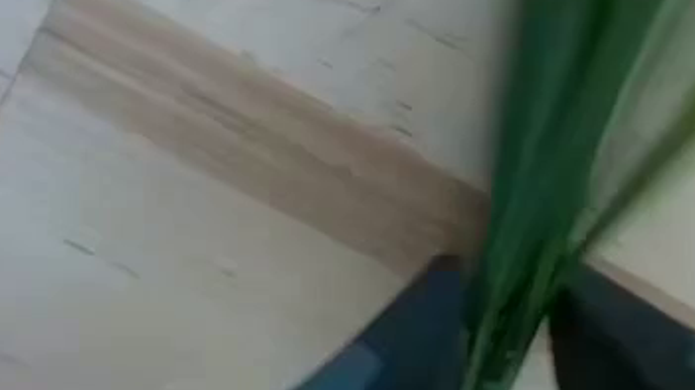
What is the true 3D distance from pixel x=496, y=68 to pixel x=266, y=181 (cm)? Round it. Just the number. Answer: 4
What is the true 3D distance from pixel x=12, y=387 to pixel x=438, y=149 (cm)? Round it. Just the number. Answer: 8
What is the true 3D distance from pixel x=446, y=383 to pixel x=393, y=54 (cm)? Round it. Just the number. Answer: 5
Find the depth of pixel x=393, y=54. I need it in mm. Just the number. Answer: 104
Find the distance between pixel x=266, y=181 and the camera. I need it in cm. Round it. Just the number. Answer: 11
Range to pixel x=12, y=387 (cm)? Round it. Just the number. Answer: 12
